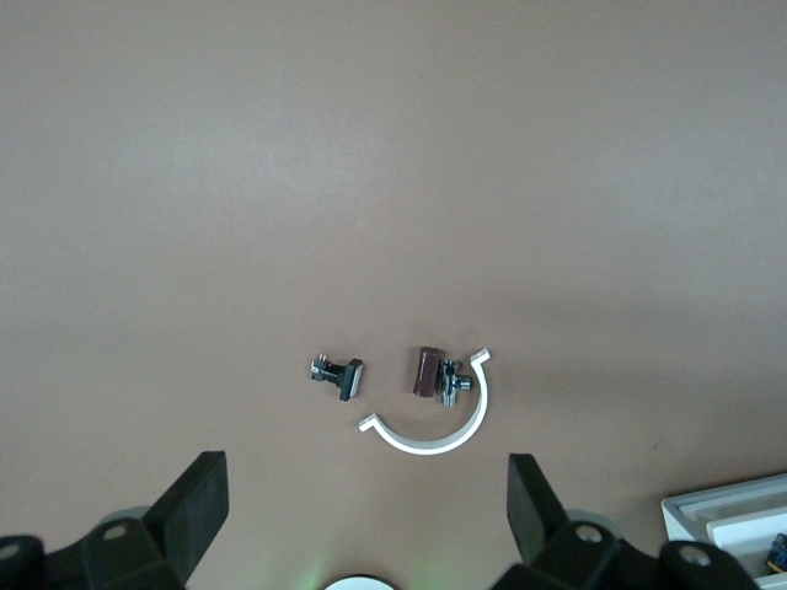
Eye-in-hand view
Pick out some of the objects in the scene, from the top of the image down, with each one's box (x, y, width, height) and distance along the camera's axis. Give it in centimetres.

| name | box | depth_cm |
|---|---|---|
| brown cylindrical part | [413, 347, 32, 50] | 61.0 |
| white curved plastic part | [359, 348, 132, 107] | 63.4 |
| black metal connector | [311, 355, 53, 46] | 61.5 |
| black metal connector | [440, 360, 32, 47] | 61.9 |
| white plastic tray | [662, 474, 125, 116] | 56.1 |

